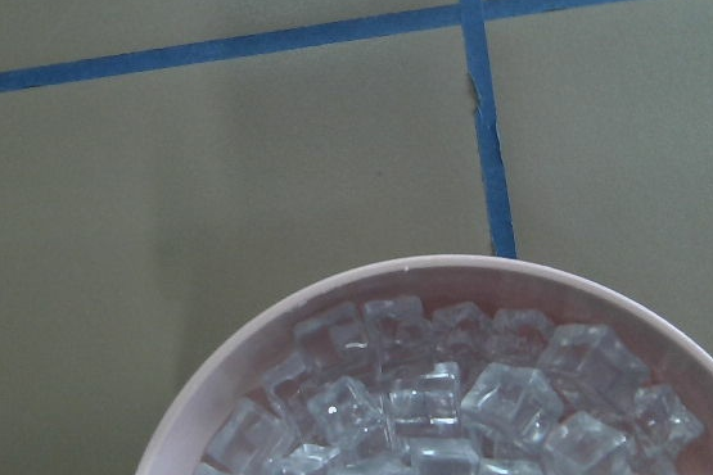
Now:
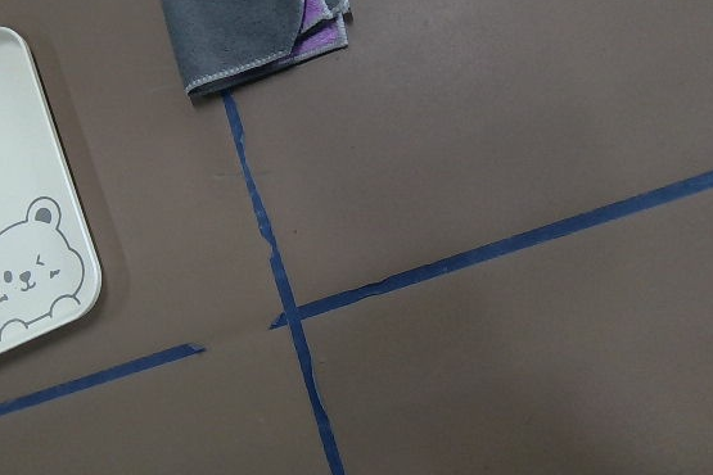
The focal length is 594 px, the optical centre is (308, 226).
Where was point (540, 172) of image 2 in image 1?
[27, 1]
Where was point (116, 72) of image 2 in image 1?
out of view
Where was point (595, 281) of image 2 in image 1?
[54, 152]
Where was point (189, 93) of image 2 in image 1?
out of view
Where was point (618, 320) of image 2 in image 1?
[68, 206]
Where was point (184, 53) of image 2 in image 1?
out of view
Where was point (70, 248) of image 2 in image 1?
out of view
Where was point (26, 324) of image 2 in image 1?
out of view
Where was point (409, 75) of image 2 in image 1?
out of view
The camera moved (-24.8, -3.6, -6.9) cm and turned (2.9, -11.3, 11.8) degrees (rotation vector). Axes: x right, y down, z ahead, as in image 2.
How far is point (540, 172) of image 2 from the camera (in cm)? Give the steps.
Match in image 1: (27, 1)
Lens distortion: small
Without the rotation = (27, 1) rotated by (-2.9, 11.3, -11.8) degrees = (129, 95)
Parallax in x = 129 - 540 = -411 px
Pixels from centre = 129 - 308 = -179 px
Depth = (focal length * move right - pixels from centre * move ahead) / parallax = (594 * (-24.8) - (-179) * (-6.9)) / (-411) = (-14731.2 - 1235.1) / (-411) = -15966.3 / (-411) = 38.8 cm
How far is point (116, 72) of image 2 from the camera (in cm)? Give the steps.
Match in image 1: out of view, so can't triangulate
Estimated depth: about 48.9 cm
